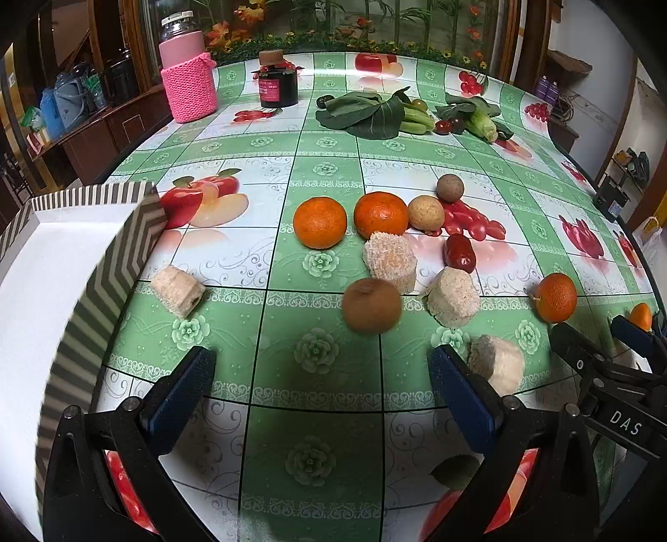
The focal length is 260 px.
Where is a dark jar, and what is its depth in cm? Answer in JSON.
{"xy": [277, 81], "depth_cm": 27.5}
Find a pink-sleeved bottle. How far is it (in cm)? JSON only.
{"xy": [188, 79], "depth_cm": 24.6}
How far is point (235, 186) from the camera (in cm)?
18.9
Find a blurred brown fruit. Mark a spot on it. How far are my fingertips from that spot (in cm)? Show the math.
Where the fingertips would meet: at (321, 340), depth ~ 13.1 cm
Blurred brown fruit: at (371, 305), depth ~ 10.3 cm
Forward = object depth - fingertip depth = 10.3 - 13.1 = -2.8 cm
Right of the fingertips ~ 2.1 cm
Down from the fingertips ~ -2.1 cm
Distance = sqrt(forward**2 + right**2 + down**2) = sqrt((-2.8)**2 + 2.1**2 + (-2.1)**2) = 4.1 cm
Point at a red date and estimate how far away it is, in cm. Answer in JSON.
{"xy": [460, 252], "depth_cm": 13.0}
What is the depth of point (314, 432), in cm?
9.1
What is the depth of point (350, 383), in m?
0.105
